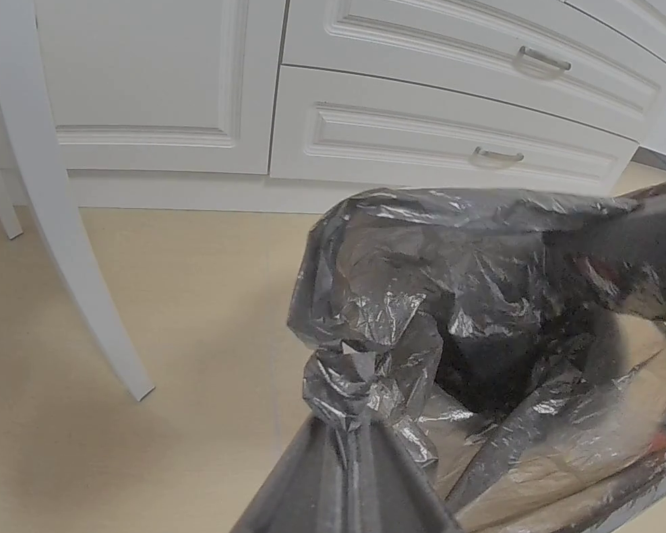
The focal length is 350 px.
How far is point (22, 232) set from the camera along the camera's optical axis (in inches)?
18.10

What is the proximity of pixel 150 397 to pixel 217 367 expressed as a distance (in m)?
0.084

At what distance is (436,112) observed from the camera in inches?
19.44

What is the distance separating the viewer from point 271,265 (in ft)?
1.721

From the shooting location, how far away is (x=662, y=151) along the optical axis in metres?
1.358

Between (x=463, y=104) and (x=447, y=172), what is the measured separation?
133 mm

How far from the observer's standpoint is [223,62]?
39.2cm

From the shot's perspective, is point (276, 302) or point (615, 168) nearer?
point (276, 302)

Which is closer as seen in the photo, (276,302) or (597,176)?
(276,302)

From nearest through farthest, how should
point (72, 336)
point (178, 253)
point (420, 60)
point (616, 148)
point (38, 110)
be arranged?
1. point (38, 110)
2. point (72, 336)
3. point (420, 60)
4. point (178, 253)
5. point (616, 148)

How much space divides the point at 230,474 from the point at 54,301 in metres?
0.326

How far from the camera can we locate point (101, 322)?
252 mm

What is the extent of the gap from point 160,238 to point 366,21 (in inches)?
17.11

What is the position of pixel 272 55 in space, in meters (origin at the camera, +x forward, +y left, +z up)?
(0.396, 0.080, 0.268)

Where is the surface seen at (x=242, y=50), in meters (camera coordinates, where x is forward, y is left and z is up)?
(0.385, 0.118, 0.270)

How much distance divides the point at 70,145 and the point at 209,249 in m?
0.268

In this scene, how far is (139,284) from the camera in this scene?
1.492 feet

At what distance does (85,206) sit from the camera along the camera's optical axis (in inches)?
20.61

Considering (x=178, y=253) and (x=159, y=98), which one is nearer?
(x=159, y=98)

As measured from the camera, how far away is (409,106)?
48.0cm

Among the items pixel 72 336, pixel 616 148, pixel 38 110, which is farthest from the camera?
pixel 616 148

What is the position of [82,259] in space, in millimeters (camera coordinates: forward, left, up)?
(208, 170, 1)

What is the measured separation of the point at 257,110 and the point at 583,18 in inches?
20.82
